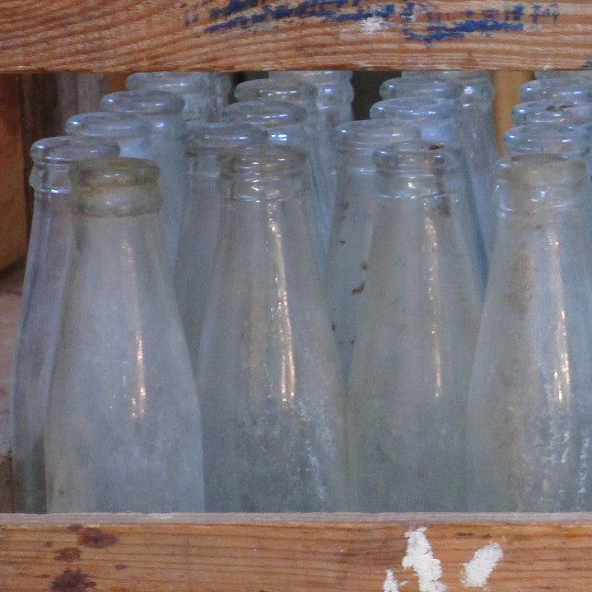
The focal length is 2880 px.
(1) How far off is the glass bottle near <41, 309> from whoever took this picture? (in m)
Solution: around 1.001 m
